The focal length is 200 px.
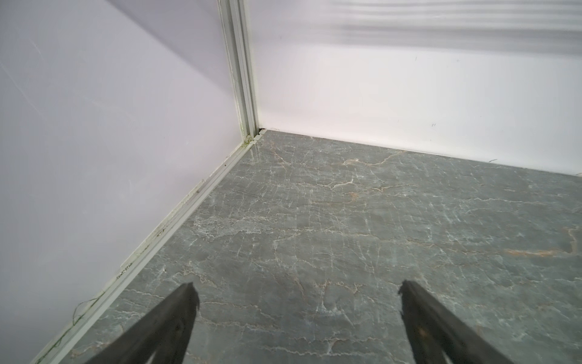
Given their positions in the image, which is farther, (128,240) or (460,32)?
(460,32)

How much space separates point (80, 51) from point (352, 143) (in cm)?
41.2

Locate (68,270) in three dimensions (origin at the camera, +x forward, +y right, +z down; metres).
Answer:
(0.224, -0.248, 0.094)

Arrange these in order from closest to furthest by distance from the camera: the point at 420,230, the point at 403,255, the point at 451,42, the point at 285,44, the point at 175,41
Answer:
the point at 403,255, the point at 420,230, the point at 175,41, the point at 451,42, the point at 285,44

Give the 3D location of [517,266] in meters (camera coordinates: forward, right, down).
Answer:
(0.230, 0.251, 0.092)

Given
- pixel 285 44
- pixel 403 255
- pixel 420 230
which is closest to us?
pixel 403 255

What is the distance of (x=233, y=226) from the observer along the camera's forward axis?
11.03 inches

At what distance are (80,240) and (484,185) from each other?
559 millimetres

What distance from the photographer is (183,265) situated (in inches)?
9.42

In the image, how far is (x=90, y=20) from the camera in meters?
0.21

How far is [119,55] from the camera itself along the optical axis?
0.24 m

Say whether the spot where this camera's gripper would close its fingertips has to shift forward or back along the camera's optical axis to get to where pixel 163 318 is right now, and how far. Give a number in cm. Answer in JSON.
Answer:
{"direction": "back", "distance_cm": 2.1}

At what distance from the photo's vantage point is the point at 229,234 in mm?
270

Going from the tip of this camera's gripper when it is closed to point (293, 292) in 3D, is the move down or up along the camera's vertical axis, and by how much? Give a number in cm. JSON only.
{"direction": "down", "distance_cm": 6.1}

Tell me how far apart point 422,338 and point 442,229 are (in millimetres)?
237

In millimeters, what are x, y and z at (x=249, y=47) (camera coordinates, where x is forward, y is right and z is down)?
(429, -95, -257)

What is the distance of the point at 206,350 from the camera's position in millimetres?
180

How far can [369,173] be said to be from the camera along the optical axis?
35.7 cm

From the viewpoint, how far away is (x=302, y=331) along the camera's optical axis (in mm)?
189

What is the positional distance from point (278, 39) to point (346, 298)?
42.8cm

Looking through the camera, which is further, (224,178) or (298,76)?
(298,76)

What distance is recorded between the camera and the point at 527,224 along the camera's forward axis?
0.27 m

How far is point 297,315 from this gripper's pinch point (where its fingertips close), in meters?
0.13

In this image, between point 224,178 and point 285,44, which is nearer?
point 224,178

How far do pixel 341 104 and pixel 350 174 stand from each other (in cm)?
15.8

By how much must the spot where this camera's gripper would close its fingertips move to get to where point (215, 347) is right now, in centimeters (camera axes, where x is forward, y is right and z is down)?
(8.8, -6.9, 8.9)

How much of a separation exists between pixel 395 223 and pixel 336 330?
0.15 m
